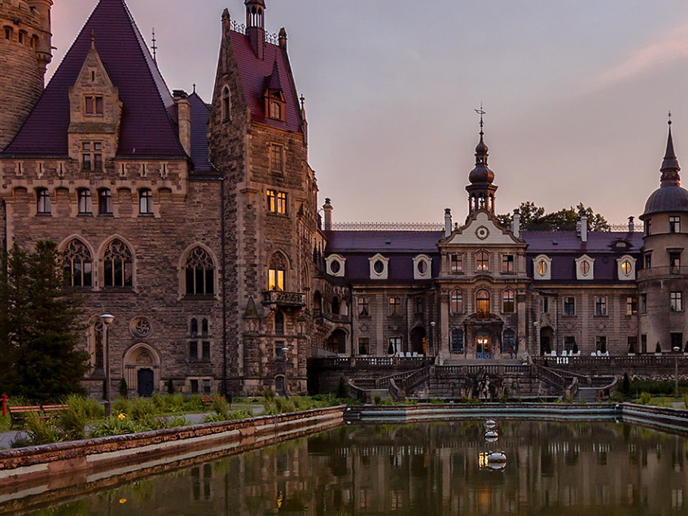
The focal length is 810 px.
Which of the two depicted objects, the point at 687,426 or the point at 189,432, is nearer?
the point at 189,432

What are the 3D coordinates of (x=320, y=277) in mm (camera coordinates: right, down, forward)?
(-1563, 1581, 63971)

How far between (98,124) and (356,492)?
1573 inches

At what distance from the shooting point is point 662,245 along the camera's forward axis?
190ft

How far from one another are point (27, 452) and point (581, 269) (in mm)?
53509

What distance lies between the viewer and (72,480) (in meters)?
20.3

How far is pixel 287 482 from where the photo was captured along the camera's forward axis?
19422mm

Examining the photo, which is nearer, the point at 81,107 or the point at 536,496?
the point at 536,496

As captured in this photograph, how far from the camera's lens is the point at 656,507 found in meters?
14.6

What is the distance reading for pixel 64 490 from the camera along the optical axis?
19.2 m

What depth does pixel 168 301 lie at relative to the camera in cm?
5183

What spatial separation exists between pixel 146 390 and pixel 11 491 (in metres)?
33.7

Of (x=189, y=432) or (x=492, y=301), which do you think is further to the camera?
(x=492, y=301)

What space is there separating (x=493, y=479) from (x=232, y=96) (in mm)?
38010

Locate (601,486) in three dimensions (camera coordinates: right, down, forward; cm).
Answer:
(578, 517, 1743)

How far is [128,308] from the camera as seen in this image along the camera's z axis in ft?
170

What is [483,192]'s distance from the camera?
68049 mm

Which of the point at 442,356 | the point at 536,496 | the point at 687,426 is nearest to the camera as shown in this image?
the point at 536,496

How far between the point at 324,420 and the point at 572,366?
21810 millimetres

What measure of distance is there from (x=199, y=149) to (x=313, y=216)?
11.3m

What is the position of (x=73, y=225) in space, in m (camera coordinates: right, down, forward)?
(-15.87, -1.90, 52.81)

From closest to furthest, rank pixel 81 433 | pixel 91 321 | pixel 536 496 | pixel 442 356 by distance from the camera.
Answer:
1. pixel 536 496
2. pixel 81 433
3. pixel 91 321
4. pixel 442 356

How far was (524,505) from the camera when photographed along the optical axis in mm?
15495
